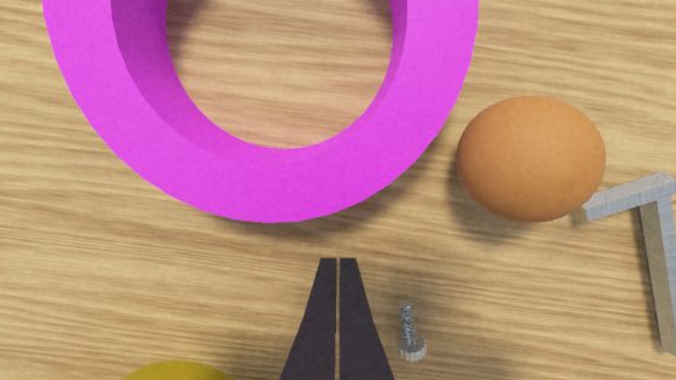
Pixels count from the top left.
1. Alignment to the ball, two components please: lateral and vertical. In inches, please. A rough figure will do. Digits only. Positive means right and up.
[+2, +2]
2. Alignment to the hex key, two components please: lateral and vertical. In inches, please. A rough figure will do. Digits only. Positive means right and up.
[+5, +0]
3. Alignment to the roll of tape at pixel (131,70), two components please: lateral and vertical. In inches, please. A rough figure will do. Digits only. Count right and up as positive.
[-2, +3]
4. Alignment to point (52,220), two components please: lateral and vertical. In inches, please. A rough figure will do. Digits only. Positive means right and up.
[-4, +0]
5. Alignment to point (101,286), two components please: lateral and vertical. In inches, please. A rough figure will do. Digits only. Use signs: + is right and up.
[-4, -1]
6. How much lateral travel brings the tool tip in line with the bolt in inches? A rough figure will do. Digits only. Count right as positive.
+1
